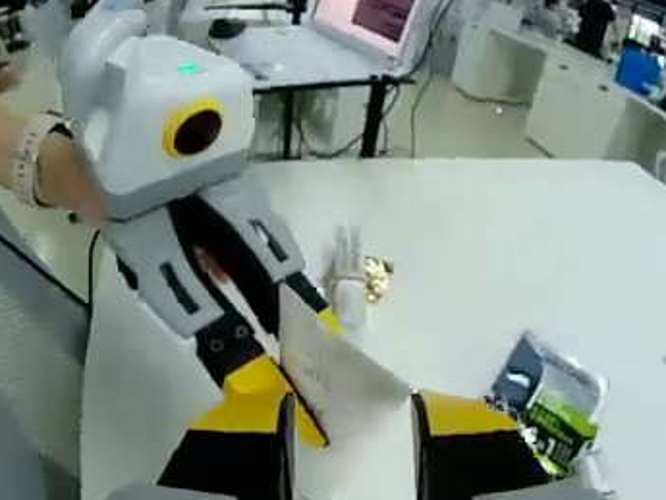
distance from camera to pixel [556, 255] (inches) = 19.9
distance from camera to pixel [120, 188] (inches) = 5.8
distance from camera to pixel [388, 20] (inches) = 23.6
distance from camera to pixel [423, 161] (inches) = 26.4
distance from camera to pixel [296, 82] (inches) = 21.6
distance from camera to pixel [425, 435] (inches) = 3.5
